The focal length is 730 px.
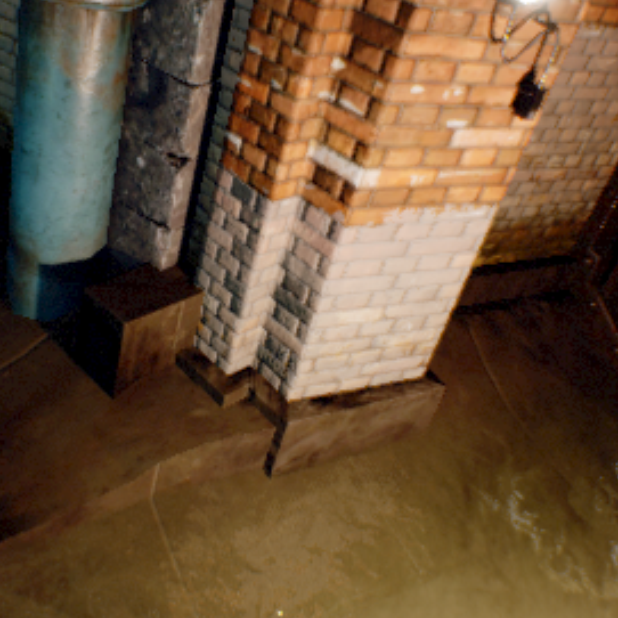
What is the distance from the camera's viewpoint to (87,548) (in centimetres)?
318

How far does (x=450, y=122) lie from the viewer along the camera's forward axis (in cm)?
302

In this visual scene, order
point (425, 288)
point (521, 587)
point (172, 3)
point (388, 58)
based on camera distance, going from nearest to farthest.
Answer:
point (388, 58)
point (172, 3)
point (425, 288)
point (521, 587)

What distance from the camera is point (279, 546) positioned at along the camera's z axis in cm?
353

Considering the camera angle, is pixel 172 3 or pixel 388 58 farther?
pixel 172 3

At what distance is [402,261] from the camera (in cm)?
343

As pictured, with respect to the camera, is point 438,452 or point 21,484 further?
point 438,452

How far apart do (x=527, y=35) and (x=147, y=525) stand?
8.71 ft

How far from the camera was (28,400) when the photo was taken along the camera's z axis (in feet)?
11.4

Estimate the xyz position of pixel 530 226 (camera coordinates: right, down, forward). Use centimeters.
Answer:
(145, -58, 506)

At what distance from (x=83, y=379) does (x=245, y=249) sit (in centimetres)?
108

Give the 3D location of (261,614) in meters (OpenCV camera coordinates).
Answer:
(-0.23, 1.29, 3.25)

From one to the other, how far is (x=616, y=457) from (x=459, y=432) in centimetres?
104

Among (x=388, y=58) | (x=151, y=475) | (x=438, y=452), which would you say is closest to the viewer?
(x=388, y=58)

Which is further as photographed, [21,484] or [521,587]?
[521,587]

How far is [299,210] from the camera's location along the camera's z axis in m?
3.25

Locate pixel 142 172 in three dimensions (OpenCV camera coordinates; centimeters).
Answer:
(-83, -68, 348)

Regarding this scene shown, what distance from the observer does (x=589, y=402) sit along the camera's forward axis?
5.05 meters

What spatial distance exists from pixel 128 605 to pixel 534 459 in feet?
8.28

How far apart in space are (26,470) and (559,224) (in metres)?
3.83

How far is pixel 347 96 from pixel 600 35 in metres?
2.08

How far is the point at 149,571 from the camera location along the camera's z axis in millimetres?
3218

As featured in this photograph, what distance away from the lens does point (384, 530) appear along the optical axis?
12.4ft
